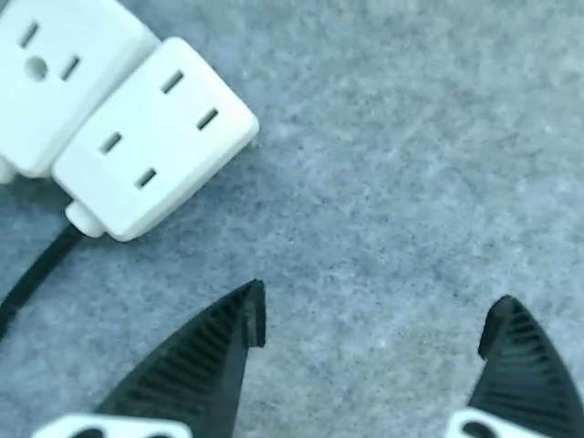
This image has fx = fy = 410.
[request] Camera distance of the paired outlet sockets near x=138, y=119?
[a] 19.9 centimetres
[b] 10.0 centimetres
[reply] b
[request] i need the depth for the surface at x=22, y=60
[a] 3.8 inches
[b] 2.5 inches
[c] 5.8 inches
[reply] a
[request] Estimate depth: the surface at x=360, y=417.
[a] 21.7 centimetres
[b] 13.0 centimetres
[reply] b
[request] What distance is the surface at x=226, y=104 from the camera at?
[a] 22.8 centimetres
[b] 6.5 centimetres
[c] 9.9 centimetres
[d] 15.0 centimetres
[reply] c
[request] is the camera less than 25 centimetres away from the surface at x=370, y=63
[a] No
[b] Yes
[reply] b
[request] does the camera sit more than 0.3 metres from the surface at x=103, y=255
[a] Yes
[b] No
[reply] b
